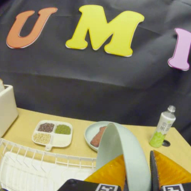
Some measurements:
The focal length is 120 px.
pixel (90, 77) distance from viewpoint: 64.6 centimeters
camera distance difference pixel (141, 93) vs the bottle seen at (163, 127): 25.3 centimeters
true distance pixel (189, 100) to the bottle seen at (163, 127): 46.1 centimeters
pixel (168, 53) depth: 57.0 centimeters
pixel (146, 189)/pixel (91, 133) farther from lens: Pixel (91, 133)
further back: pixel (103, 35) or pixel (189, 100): Pixel (189, 100)
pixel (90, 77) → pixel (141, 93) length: 29.9 centimeters
